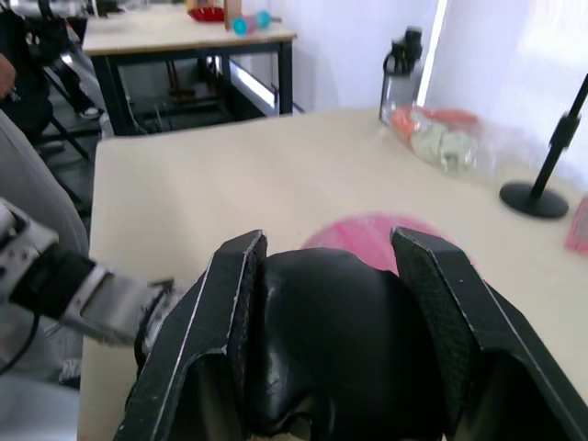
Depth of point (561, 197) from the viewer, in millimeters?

I'd say 600 mm.

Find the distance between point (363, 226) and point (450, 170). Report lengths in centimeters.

About 45.8 cm.

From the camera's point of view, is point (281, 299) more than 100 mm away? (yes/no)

No

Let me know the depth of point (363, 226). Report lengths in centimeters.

Its depth is about 29.5 cm.

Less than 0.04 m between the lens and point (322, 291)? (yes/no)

No

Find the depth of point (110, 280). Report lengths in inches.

The camera is 12.6 in from point (110, 280).

